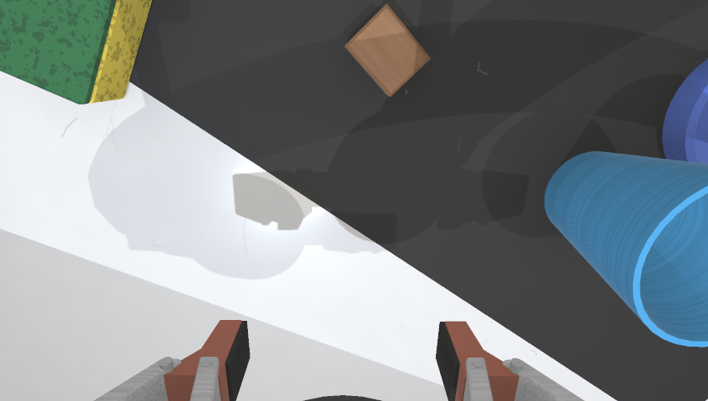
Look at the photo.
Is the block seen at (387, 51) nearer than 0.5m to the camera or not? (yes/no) yes
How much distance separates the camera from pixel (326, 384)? 1.293m
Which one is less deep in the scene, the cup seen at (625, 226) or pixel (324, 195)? the cup seen at (625, 226)
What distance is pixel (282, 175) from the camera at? 0.241m
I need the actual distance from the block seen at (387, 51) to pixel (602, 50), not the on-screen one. 0.129m
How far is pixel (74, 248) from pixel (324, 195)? 0.166m
